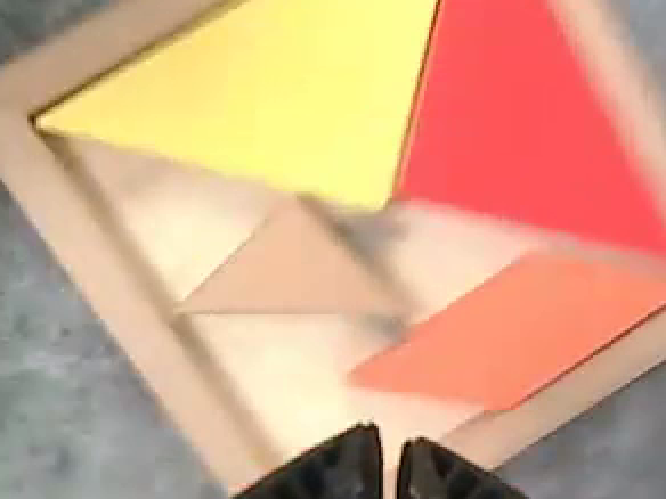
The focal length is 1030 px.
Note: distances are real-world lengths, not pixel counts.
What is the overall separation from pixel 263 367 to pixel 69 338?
4.0cm

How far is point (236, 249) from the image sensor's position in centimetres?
21.8

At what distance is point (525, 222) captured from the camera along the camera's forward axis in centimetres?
21.5

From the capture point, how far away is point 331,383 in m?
0.22

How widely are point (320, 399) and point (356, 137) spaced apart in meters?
0.06

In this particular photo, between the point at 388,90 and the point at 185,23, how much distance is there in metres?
0.04

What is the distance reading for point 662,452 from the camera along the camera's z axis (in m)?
0.23

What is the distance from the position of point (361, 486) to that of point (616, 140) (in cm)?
12.4

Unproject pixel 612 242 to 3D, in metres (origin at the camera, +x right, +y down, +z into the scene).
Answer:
(0.060, -0.002, 0.217)

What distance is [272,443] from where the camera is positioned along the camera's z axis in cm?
22.1

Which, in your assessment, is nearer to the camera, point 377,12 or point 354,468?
point 354,468

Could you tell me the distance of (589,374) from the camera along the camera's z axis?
0.725 ft

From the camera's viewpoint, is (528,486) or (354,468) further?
(528,486)

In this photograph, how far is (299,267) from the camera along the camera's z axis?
21.6 cm

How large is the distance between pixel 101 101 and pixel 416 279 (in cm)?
7.1

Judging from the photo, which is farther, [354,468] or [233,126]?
[233,126]

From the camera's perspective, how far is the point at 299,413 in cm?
22.2

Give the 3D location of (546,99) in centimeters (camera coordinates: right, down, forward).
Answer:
(4.4, -3.1, 21.2)

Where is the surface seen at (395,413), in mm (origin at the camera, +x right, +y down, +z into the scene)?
(13, 36, 222)

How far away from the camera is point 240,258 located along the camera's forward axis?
215mm
